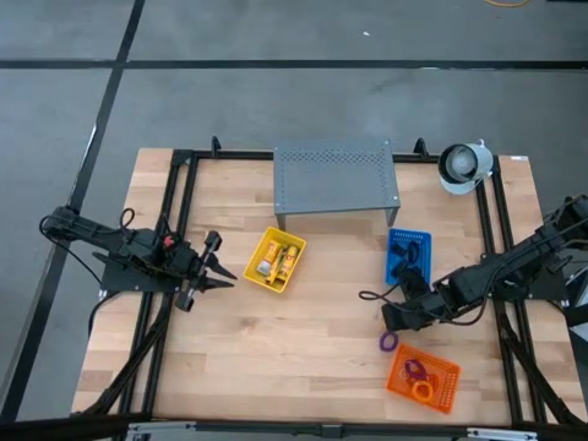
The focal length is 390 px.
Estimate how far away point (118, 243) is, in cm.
87.1
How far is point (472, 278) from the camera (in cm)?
76.0
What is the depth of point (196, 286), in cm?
82.8
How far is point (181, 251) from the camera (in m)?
0.80
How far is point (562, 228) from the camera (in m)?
0.74
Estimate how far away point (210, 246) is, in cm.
88.7
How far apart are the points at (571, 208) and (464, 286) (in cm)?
23.5
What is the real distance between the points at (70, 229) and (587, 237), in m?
1.07
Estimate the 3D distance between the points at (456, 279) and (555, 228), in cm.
20.1
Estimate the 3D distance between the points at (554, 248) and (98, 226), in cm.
94.4
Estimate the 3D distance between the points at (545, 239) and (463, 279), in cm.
16.7
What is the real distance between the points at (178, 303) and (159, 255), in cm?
10.9
